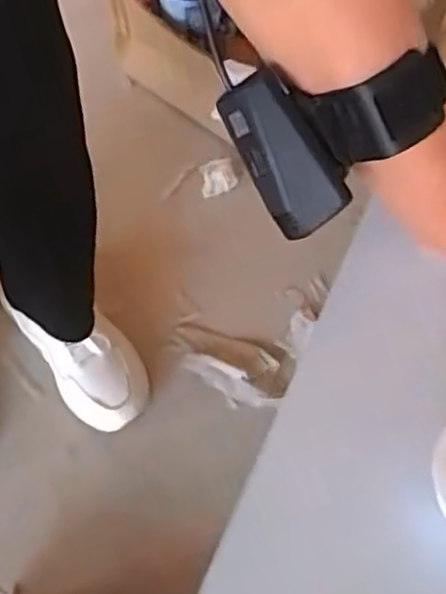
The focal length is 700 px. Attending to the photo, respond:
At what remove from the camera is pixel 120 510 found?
73.3 cm

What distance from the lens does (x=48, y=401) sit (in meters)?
0.800

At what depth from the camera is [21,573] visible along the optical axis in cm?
70.4

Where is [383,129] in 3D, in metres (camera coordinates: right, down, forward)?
(0.068, -0.072, 0.300)

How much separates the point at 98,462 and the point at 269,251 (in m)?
0.347

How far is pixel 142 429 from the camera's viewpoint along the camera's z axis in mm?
786

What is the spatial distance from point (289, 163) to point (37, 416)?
0.579 m

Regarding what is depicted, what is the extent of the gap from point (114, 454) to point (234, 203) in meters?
0.379

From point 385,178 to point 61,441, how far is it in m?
0.561

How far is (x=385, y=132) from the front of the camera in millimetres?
300

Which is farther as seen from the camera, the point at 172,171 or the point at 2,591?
the point at 172,171

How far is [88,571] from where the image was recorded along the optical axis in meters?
0.700

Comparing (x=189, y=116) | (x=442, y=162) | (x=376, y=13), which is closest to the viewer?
(x=376, y=13)

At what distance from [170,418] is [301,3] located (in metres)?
0.587

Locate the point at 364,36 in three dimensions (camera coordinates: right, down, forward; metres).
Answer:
(0.056, -0.103, 0.278)

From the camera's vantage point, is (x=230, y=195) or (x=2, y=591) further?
(x=230, y=195)

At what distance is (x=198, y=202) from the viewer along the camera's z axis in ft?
3.140

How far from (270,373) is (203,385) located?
8.0 cm

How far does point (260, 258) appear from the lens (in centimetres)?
91.3

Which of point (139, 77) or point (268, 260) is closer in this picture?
point (268, 260)

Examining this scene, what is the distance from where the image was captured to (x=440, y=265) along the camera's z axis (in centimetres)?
35.6

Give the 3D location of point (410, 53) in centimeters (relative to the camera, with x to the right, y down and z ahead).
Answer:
(7.7, -10.0, 28.9)

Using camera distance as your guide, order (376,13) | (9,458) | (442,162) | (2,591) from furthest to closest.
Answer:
(9,458)
(2,591)
(442,162)
(376,13)
